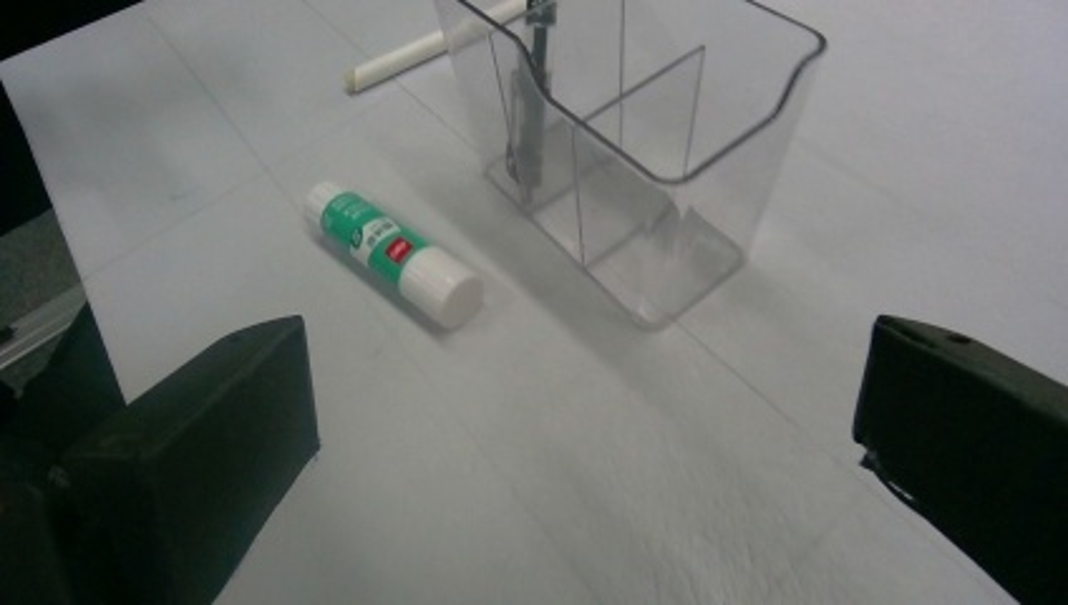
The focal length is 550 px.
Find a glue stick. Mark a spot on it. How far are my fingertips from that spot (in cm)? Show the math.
Where the fingertips would meet: pixel (576, 333), depth ≈ 11.2 cm
Glue stick: pixel (434, 283), depth ≈ 22.0 cm
Forward = object depth - fingertip depth = 22.0 - 11.2 = 10.8 cm
Right of the fingertips ≈ -4.8 cm
Down from the fingertips ≈ -1.4 cm
Total distance = √(forward² + right² + down²) = √(10.8² + (-4.8)² + (-1.4)²) = 11.9 cm
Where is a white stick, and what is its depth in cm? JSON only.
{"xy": [424, 49], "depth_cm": 33.1}
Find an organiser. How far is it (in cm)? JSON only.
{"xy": [598, 142], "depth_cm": 16.2}
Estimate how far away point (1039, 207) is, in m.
0.233
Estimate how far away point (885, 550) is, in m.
0.174
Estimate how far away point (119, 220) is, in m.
0.297
